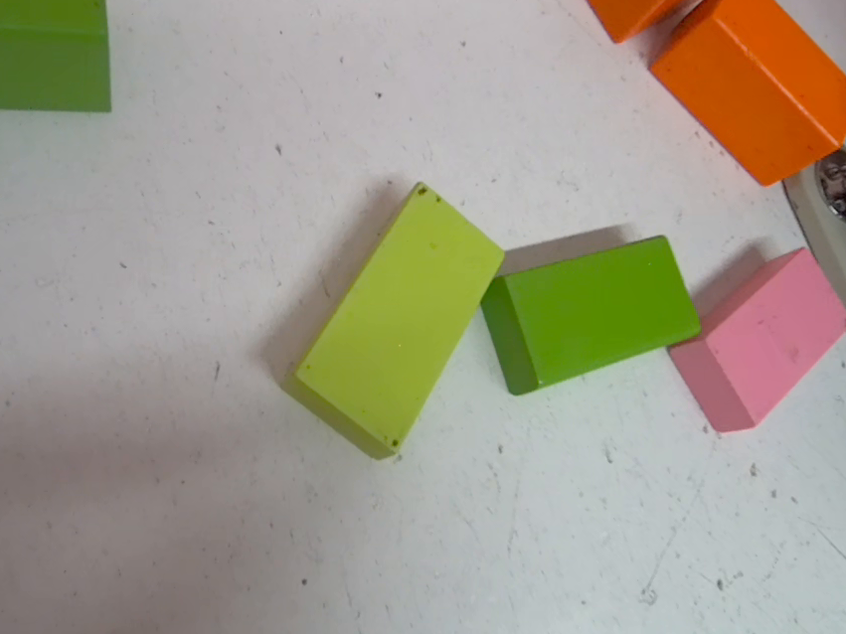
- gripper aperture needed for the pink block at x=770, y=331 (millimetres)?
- 31 millimeters or so.
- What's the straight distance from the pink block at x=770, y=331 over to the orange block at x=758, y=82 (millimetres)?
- They're about 76 millimeters apart.
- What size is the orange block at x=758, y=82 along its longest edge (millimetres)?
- 62 millimeters or so.
